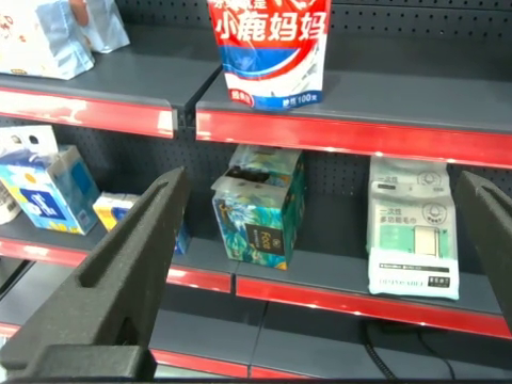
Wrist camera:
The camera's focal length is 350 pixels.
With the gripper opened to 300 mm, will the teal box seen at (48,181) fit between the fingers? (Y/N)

Y

